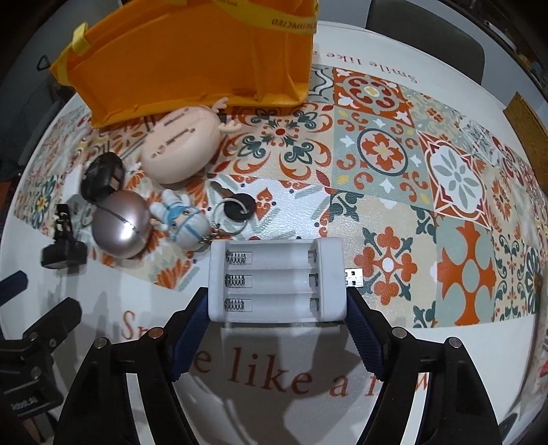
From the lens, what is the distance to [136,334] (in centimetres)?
12.0

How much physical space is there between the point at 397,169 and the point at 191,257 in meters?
0.176

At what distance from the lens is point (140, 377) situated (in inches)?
1.83

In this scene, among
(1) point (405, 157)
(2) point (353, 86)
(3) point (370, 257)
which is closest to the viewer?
(3) point (370, 257)

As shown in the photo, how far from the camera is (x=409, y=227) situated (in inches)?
5.38

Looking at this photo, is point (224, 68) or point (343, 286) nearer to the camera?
point (343, 286)

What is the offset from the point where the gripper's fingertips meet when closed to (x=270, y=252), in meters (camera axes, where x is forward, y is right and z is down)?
(-0.011, -0.005, -0.027)

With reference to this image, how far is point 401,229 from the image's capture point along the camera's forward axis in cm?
13.6

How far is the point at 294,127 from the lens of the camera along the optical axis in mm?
167

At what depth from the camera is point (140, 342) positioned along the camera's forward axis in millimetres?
62

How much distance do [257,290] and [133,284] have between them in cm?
10.1

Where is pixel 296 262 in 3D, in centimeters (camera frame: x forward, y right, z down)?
(11.6, 1.0, 1.5)

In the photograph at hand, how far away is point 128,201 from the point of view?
12.3cm

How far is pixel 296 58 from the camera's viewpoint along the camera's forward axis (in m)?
0.132

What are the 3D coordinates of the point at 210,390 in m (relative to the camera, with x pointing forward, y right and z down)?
(0.109, -0.045, 0.103)

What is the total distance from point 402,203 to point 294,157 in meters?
0.092

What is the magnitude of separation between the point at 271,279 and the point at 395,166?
0.138 m

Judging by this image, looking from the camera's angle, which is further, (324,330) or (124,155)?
(124,155)

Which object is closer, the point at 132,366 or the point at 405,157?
the point at 132,366

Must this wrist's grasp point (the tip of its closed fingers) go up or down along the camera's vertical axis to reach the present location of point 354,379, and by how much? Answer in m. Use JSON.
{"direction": "down", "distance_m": 0.057}

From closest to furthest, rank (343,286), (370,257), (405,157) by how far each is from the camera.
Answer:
(343,286), (370,257), (405,157)

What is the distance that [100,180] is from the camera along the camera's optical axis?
0.134 metres

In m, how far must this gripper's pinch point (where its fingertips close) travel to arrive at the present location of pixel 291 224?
0.047

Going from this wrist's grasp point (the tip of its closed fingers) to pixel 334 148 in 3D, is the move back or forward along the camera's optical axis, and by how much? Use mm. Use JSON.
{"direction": "forward", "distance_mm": 29}

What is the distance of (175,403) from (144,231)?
4.59 inches

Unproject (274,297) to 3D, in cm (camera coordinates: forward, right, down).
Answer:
(11.1, -0.1, 3.3)
